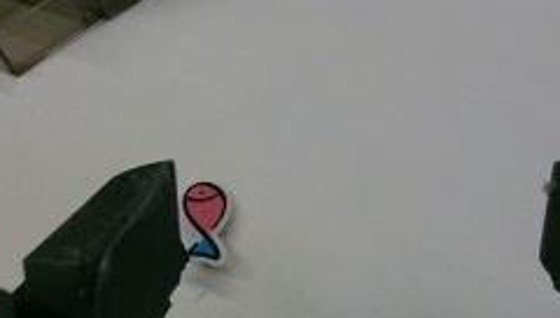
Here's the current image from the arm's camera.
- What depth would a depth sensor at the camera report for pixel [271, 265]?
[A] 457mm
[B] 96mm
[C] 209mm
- C
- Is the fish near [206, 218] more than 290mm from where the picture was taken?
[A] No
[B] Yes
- A
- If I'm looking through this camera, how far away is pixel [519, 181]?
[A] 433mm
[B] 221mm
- B
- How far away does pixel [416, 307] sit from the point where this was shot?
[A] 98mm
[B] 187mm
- B
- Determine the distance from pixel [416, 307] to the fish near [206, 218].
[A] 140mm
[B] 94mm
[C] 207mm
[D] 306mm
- B
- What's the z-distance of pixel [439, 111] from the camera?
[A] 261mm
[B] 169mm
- A
